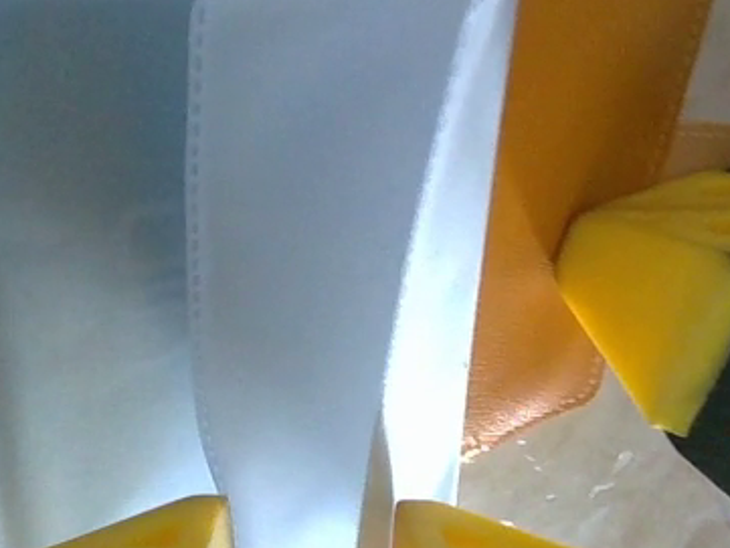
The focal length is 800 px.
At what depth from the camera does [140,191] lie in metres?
0.09

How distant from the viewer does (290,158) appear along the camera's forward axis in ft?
0.30

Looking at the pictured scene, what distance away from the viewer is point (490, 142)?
0.12 meters

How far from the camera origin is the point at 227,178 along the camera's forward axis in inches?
3.52

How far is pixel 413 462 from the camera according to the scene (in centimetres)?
14.1

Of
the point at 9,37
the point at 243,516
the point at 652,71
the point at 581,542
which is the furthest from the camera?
the point at 581,542

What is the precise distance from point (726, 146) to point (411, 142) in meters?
0.11

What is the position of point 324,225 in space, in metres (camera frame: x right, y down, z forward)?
(-0.005, -0.006, 0.100)

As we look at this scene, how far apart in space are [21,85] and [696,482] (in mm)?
251

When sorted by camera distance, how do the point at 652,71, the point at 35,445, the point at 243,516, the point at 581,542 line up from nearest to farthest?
1. the point at 35,445
2. the point at 243,516
3. the point at 652,71
4. the point at 581,542

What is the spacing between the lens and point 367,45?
9.2cm

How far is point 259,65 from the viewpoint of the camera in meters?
0.09

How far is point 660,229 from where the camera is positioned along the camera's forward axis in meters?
0.14

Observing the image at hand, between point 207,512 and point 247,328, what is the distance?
2.5 cm

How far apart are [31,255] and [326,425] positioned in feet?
0.17

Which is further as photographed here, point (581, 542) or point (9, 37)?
point (581, 542)

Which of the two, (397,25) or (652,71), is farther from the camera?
(652,71)

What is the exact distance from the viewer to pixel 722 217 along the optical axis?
137 mm

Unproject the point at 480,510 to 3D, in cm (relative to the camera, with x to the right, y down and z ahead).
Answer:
(2.6, 5.3, 18.3)

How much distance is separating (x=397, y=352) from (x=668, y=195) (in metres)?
0.07

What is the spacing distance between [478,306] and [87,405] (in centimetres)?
7.5

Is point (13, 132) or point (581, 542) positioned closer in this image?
point (13, 132)

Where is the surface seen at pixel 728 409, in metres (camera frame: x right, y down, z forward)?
(0.056, 0.021, 0.128)
